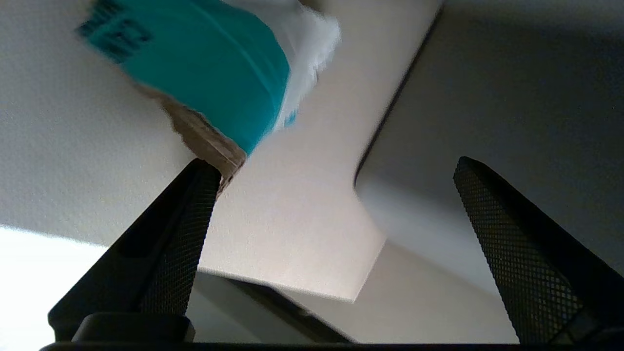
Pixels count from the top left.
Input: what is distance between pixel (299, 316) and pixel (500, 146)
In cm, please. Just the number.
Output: 44.8
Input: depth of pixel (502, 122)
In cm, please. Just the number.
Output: 24.7
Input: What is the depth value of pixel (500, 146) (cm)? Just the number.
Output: 24.4
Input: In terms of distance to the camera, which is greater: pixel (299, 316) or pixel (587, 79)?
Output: pixel (299, 316)
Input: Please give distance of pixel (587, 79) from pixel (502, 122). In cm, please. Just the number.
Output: 6.3
